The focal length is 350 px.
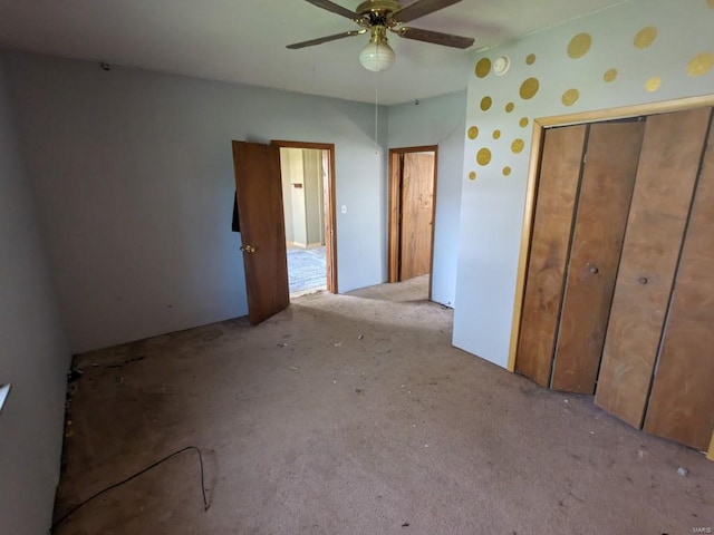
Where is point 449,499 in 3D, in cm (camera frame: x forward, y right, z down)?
(174, 46, 115)

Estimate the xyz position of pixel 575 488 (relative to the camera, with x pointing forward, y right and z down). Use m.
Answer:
(1.79, 1.12, 1.13)

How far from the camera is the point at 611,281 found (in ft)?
7.54

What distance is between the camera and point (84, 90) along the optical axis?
9.19 ft

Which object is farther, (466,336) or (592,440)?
(466,336)

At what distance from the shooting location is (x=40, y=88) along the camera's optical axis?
2.65 metres

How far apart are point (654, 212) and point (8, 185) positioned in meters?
3.84

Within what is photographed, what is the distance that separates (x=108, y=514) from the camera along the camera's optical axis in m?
1.68

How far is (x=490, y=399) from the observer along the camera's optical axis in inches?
99.2

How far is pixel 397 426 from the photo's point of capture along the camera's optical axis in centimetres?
225

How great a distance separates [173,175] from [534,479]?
12.0ft

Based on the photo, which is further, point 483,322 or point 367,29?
point 483,322

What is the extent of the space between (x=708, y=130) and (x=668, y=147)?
0.16 meters

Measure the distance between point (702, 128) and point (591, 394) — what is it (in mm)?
1784

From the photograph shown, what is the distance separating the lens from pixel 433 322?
3.87 metres

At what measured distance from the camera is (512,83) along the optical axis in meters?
2.50

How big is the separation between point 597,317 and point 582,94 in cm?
145

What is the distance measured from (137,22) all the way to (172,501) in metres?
2.70

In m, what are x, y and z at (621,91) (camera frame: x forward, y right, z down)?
(2.03, 1.54, -1.02)

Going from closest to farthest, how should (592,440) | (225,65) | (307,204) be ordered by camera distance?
1. (592,440)
2. (225,65)
3. (307,204)

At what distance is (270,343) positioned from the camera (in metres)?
3.38

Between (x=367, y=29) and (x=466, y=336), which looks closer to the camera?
(x=367, y=29)

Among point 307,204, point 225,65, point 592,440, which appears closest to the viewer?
point 592,440
